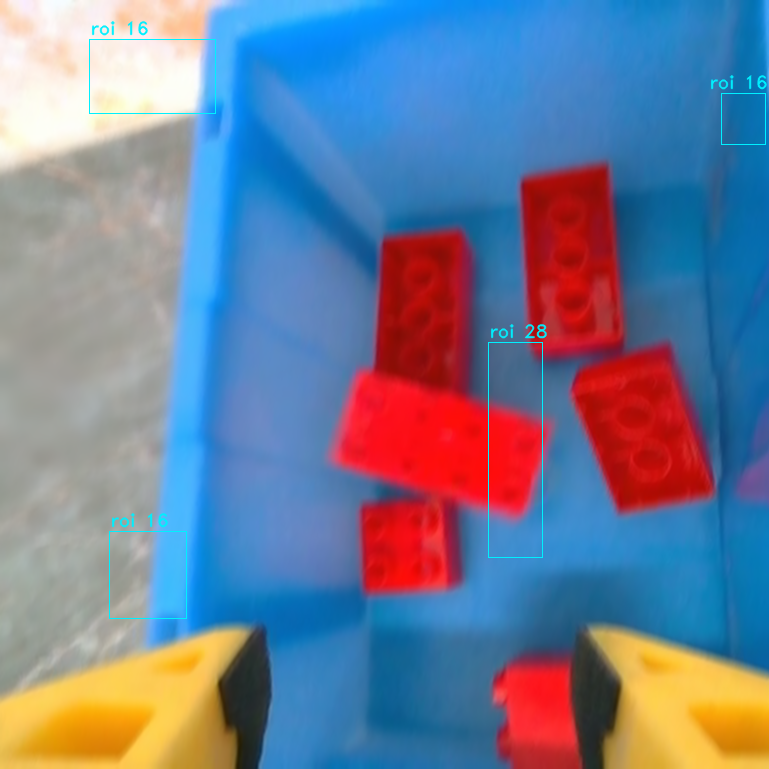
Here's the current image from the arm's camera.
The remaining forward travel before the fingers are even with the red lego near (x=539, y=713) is 71 mm.
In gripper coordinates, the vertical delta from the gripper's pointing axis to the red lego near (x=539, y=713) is 97 mm down.
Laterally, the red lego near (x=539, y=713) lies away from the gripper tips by 36 mm right.
